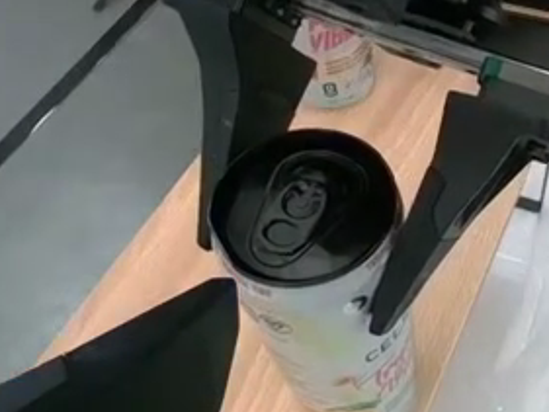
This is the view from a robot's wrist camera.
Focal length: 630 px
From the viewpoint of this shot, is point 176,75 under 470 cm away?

yes

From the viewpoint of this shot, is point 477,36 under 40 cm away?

yes

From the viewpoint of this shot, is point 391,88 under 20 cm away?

no

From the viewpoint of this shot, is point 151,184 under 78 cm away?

no

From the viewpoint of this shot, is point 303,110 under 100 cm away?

yes

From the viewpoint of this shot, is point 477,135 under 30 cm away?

yes

